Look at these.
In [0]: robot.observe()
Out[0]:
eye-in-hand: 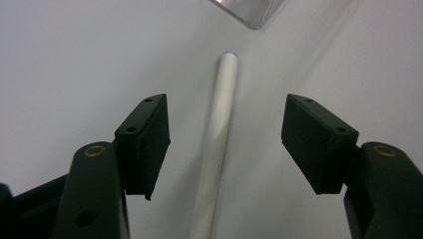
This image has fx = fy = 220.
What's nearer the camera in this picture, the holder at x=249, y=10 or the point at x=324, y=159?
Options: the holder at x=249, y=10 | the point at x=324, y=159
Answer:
the point at x=324, y=159
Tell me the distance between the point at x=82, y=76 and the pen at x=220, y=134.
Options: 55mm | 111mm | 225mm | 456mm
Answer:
111mm
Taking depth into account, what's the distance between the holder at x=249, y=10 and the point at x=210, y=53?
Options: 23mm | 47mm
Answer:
47mm
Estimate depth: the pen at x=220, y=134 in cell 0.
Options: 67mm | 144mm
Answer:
144mm
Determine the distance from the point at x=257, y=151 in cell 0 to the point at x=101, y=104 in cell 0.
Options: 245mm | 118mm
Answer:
118mm
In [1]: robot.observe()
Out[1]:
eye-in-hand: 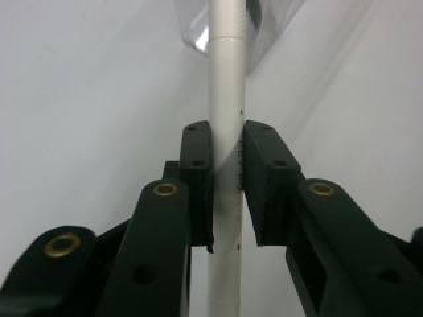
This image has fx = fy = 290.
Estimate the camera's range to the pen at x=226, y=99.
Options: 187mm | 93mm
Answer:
93mm
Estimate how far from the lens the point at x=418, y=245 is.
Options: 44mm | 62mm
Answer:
62mm
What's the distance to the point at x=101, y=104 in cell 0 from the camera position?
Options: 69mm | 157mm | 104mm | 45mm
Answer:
157mm
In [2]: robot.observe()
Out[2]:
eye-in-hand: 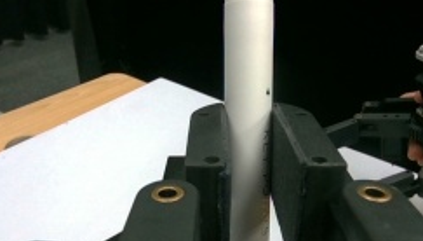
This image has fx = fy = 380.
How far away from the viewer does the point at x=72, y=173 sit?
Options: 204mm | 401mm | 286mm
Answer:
401mm
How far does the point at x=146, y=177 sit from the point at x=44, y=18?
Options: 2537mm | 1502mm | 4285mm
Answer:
2537mm
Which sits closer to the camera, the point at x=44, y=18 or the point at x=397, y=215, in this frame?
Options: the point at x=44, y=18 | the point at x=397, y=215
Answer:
the point at x=397, y=215
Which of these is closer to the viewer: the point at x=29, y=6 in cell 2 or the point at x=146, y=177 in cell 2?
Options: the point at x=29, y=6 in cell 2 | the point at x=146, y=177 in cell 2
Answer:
the point at x=146, y=177 in cell 2
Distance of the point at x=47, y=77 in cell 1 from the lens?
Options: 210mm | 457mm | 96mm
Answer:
210mm
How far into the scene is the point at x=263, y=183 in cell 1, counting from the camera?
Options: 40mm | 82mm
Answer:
82mm
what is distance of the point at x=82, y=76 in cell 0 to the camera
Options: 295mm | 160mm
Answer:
160mm
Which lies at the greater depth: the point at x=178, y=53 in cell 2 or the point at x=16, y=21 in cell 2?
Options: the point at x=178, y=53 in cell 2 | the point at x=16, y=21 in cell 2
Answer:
the point at x=16, y=21 in cell 2
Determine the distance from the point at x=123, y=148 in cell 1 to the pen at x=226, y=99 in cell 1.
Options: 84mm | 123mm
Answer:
123mm
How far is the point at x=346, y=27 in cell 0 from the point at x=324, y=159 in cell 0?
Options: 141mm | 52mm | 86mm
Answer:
141mm
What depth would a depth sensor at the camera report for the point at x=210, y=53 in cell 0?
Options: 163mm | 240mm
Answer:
163mm
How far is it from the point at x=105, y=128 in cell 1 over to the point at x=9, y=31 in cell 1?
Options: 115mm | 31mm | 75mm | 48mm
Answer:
115mm
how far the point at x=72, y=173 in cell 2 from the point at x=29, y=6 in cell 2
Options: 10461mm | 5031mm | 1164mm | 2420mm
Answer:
2420mm
